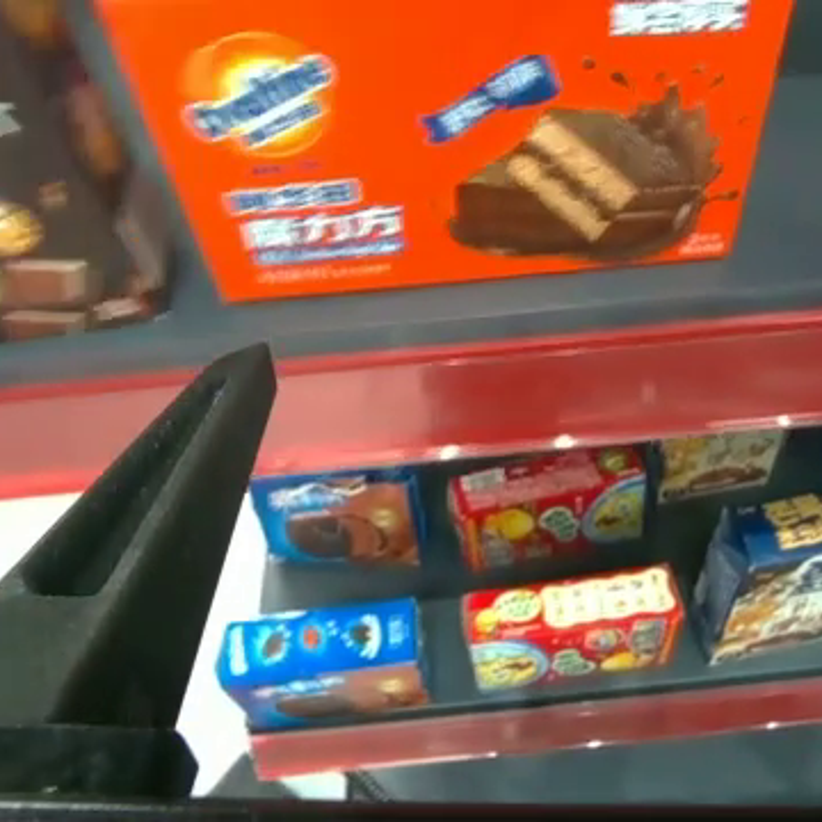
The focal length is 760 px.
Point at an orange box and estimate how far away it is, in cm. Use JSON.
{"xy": [409, 140], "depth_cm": 15.1}
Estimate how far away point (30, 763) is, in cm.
6.3
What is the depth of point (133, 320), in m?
0.18
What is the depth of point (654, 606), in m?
0.43
